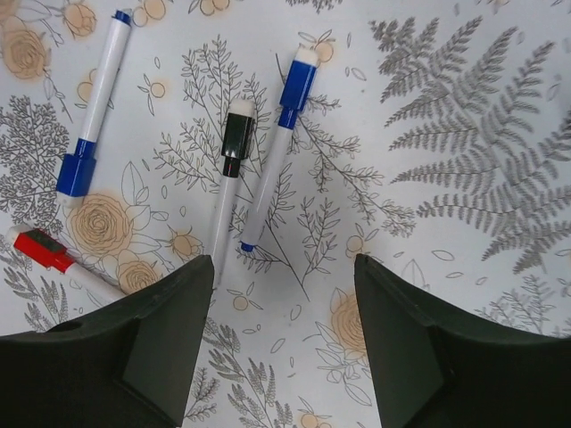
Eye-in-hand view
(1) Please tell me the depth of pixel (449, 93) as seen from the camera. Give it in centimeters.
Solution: 18.1 cm or so.
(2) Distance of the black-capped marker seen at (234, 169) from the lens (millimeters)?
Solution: 189 mm or so.
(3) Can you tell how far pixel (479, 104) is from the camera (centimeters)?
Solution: Somewhere near 18.1 cm.
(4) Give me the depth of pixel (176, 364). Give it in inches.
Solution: 3.9 in, roughly.
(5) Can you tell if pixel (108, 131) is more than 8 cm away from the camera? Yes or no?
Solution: Yes
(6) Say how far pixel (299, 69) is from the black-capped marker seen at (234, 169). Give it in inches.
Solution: About 2.4 in, straight-line.
